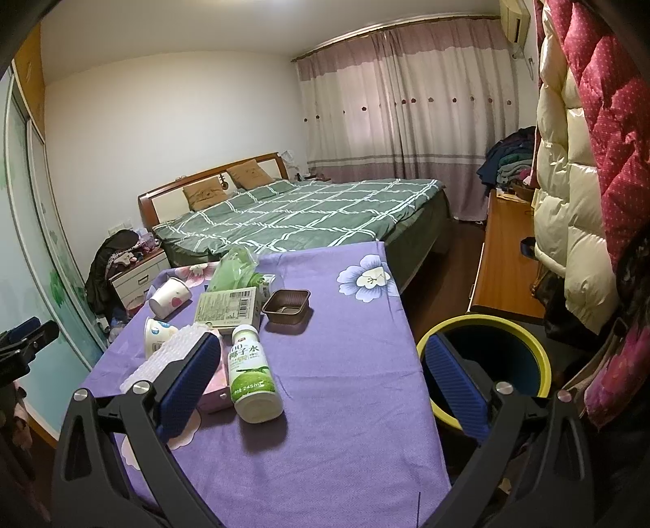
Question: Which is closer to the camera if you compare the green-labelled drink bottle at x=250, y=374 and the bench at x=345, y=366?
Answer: Closer: the green-labelled drink bottle

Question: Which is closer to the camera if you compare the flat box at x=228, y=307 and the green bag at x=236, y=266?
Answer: Closer: the flat box

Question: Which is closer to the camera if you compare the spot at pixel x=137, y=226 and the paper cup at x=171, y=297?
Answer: Closer: the paper cup at x=171, y=297

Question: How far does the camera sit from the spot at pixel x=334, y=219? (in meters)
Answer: Somewhere near 1.405 m.

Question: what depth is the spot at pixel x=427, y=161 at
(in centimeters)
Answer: Around 258.6 cm.

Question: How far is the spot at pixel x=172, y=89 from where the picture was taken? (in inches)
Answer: Close to 73.0 in.

